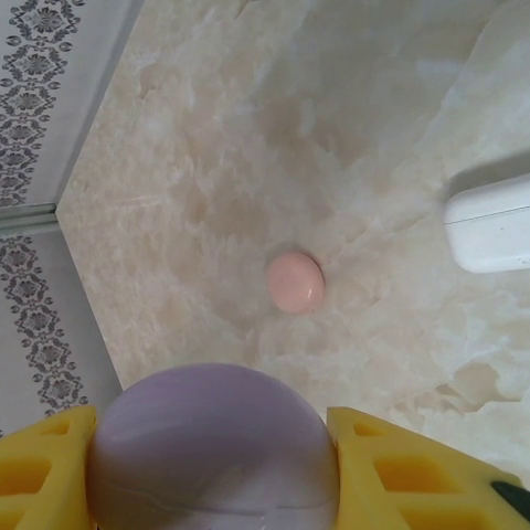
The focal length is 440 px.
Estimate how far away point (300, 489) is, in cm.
6.7
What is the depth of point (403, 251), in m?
0.27
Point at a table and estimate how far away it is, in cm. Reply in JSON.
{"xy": [299, 99], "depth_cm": 30.9}
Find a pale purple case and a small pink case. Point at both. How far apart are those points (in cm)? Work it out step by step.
Pale purple case: at (211, 436), depth ≈ 7.3 cm
Small pink case: at (296, 282), depth ≈ 32.4 cm
Difference in the image plane ≈ 6.6 cm
Depth difference = 32.4 - 7.3 = 25.1 cm
Total distance = √(difference in the image plane² + depth difference²) = √(6.6² + 25.1²) = 26.0 cm
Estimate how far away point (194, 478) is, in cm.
7.1
